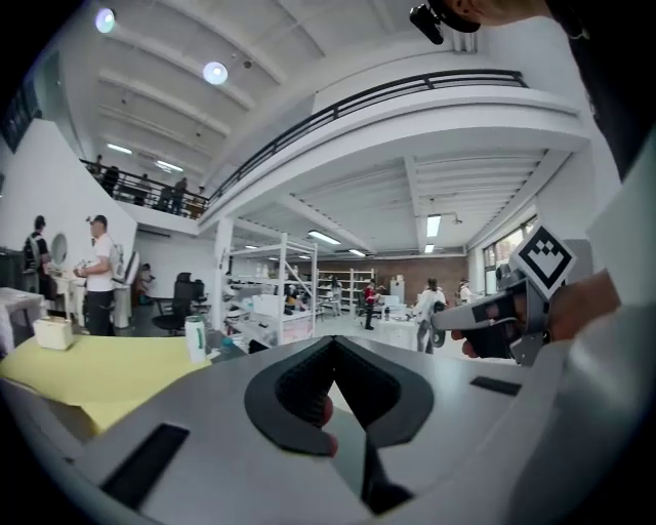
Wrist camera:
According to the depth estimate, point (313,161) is 5.0 ft from the camera.
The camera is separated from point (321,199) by 8.8 ft.
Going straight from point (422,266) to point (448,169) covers 14.0 ft.
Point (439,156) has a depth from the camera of 4.5 ft.
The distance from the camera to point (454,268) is 14.9 ft.
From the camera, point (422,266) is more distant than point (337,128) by 12.7 ft.
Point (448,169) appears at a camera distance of 5.0 ft.
